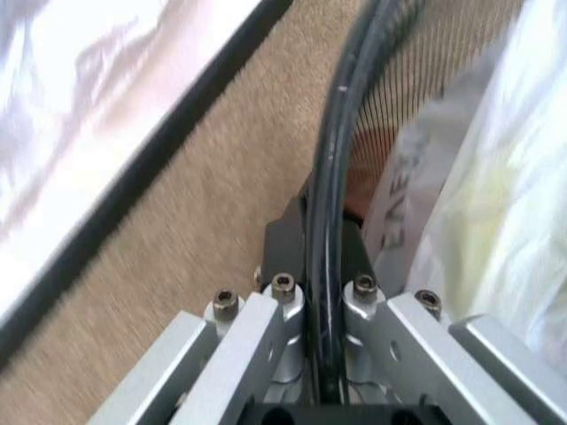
Input: Give the depth of the spot at pixel <72, 357> relative to the camera. Answer in mm.
Output: 330 mm.
Input: How far off is the spot at pixel <49, 384> from whoever took this picture? Answer in mm.
Output: 322 mm.
Input: i need the depth for the spot at pixel <104, 187>
Answer in mm.
Output: 303 mm.
Input: Which is closer to where the photo was taken from, the spot at pixel <198, 47> or the spot at pixel <220, 150>?
Output: The spot at pixel <198, 47>.
Input: nearer the camera? the spot at pixel <198, 93> or the spot at pixel <71, 208>
Output: The spot at pixel <71, 208>.
